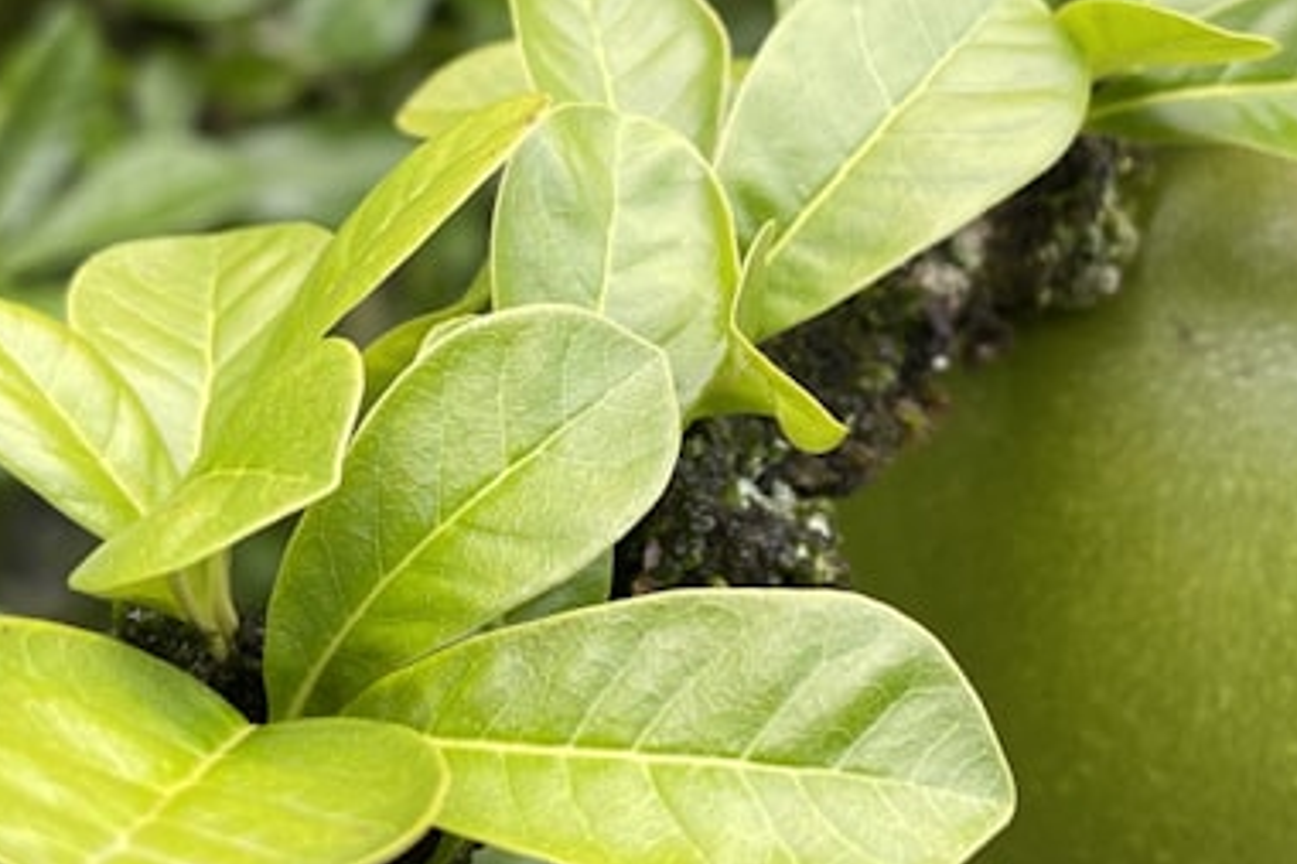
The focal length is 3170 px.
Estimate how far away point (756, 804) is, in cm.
36.4
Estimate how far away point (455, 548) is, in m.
0.389
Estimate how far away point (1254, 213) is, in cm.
54.2
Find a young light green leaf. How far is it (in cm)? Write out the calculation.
Position in the image: (718, 749)
Endpoints: (349, 701), (1012, 783)
Size in the image = sqrt((1012 - 349)^2 + (783 - 701)^2) = 668 px
Real size: about 7.8 cm
Depth = focal length * real size / size in the image = 3170 * 7.8 / 668 = 37.0 cm
